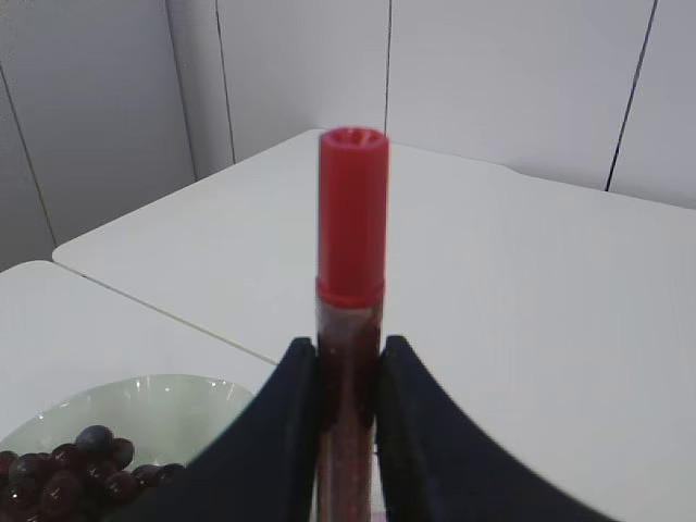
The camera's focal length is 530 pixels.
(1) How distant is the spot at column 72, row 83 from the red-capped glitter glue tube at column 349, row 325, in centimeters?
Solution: About 111.3 cm, straight-line.
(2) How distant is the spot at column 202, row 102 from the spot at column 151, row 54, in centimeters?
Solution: About 14.9 cm, straight-line.
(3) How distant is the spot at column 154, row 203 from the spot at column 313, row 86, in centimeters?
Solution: About 42.3 cm, straight-line.
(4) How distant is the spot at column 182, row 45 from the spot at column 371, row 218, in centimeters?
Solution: About 125.6 cm, straight-line.
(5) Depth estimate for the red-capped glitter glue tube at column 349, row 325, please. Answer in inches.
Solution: It's roughly 4.0 in from the lens.
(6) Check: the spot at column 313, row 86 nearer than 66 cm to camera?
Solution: No.
